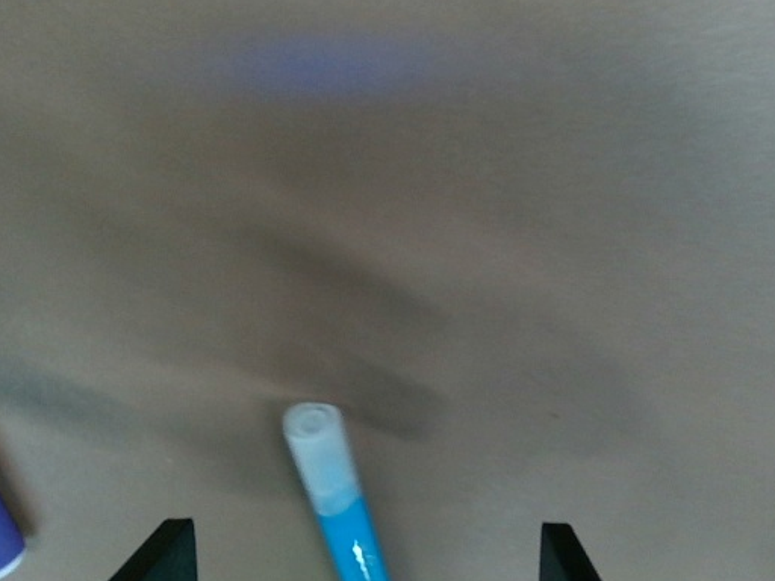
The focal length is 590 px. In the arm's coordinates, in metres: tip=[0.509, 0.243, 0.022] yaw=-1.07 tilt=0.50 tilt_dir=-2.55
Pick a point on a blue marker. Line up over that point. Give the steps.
Blue marker: pixel (314, 430)
Where the gripper would land: (374, 466)
Offset right in the image ≈ -0.016 m
Offset up in the image ≈ 0.023 m
Image right, in the arm's axes = (cos(yaw), sin(yaw)) = (cos(-1.07), sin(-1.07)) = (0.480, -0.877)
Image up, in the arm's axes = (-sin(yaw), cos(yaw)) = (0.877, 0.480)
Move = offset right × image right + offset up × image up = -0.016 × (0.480, -0.877) + 0.023 × (0.877, 0.480) = (0.012, 0.025) m
New position = tip + move = (0.509, 0.243) + (0.012, 0.025) = (0.521, 0.268) m
Length of the move = √(0.012² + 0.025²) = 0.028 m
Lined up before the move (within 0.02 m)? 0.028 ≥ 0.02, so no
